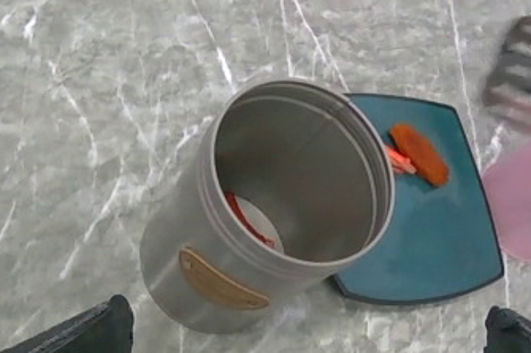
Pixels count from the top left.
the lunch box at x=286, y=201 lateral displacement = 3 cm to the left.
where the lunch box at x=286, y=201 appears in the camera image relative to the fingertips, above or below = Above.
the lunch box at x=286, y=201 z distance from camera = 43 cm.
